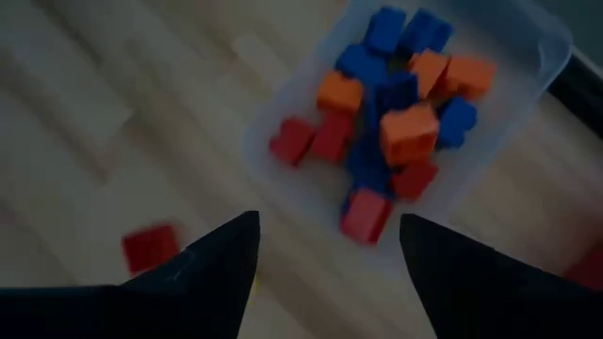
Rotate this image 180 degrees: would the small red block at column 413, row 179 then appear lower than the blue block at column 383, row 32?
no
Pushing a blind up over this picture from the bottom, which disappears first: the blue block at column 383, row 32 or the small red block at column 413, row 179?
the small red block
